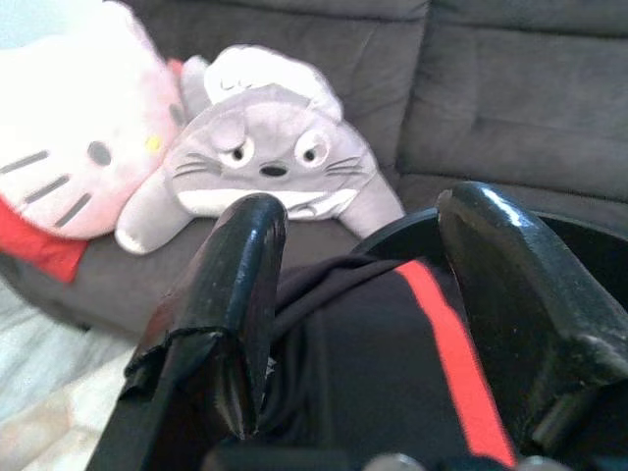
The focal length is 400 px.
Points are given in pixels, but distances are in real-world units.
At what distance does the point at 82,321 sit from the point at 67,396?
0.602ft

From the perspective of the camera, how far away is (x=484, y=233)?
7.7cm

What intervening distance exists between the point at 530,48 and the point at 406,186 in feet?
1.227

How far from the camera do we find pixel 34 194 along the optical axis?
2.022 ft

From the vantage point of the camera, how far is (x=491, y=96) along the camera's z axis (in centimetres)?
84.3

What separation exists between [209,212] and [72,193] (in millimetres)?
219

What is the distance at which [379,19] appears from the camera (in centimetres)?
87.9

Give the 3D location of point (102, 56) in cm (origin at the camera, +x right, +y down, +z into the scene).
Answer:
(-38.1, -31.6, 71.0)

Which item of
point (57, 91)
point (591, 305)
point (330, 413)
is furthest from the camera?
point (57, 91)

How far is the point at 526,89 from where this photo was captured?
2.693ft

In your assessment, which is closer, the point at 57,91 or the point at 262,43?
the point at 57,91

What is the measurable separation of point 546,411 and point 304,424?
11.7 centimetres

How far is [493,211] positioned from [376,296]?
0.140 meters

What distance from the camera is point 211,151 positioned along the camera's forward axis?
0.662 m

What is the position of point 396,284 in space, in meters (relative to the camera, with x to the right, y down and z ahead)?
(0.046, 0.029, 0.223)

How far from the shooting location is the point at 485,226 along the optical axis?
77mm

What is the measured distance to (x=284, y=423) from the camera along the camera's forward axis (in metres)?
0.164

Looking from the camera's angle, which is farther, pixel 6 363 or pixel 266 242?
pixel 6 363

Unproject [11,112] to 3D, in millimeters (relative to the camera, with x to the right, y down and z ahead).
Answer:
(-457, -180, 597)

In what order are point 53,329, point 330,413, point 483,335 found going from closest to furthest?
point 483,335 → point 330,413 → point 53,329

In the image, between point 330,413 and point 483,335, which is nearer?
point 483,335

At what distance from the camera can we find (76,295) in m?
0.793

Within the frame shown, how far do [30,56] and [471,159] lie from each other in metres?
0.850
